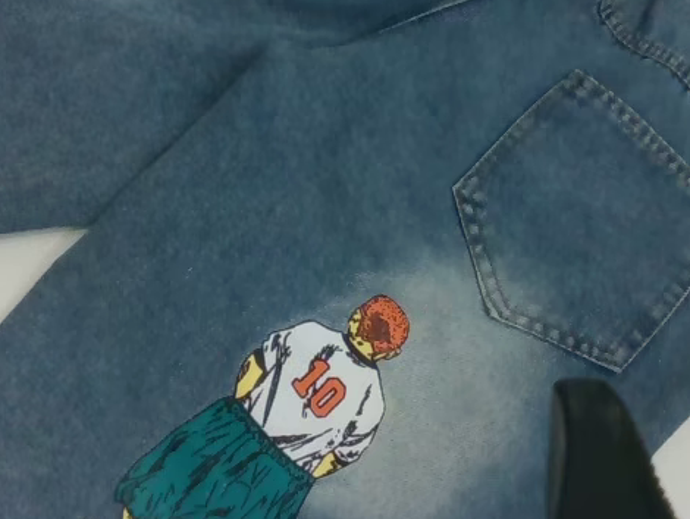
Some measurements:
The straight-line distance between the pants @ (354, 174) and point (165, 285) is 10.1 cm.
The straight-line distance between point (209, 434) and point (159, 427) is 2.0 cm.
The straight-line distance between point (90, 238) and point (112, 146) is 4.3 cm.
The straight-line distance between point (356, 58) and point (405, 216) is 8.3 cm.
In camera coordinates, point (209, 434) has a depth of 36.6 cm.
